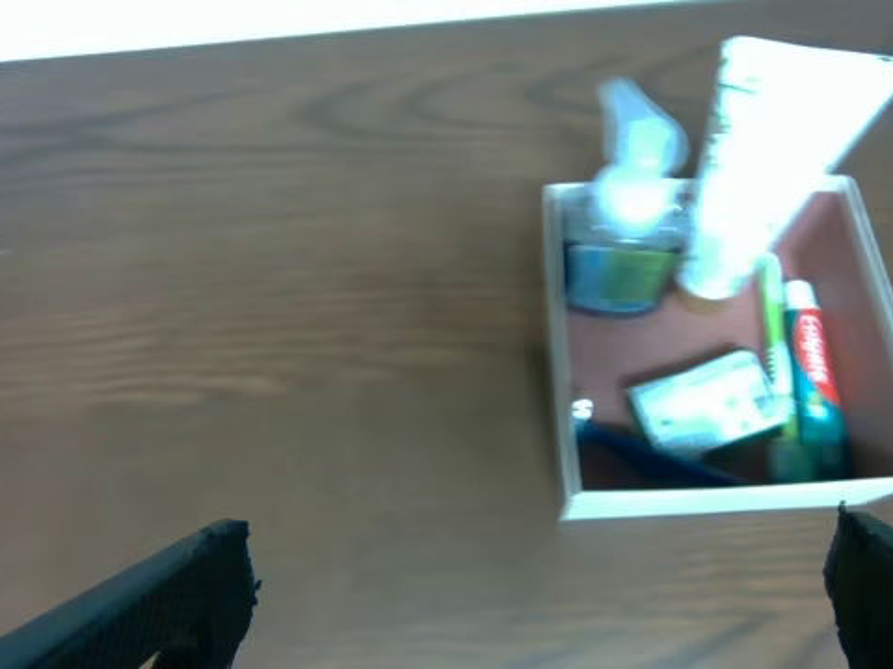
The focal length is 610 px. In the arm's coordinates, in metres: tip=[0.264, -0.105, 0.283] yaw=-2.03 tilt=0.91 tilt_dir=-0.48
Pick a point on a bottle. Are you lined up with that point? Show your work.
Bottle: at (626, 220)
Spot straight below the gripper: (511, 607)
Error right in the picture ≈ 0.057 m
Error up in the picture ≈ 0.189 m
Picture right, in the arm's axes = (cos(yaw), sin(yaw)) = (cos(-2.03), sin(-2.03)) = (-0.443, -0.896)
Picture up, in the arm's axes = (-sin(yaw), cos(yaw)) = (0.896, -0.443)
Move = error right × picture right + error up × picture up = 0.057 × (-0.443, -0.896) + 0.189 × (0.896, -0.443) = (0.144, -0.135) m
New position = tip + move = (0.264, -0.105) + (0.144, -0.135) = (0.408, -0.240) m
Distance to move = √(0.144² + (-0.135)²) = 0.197 m
Lined up (within 0.02 m)? 0.197 ≥ 0.02, so no
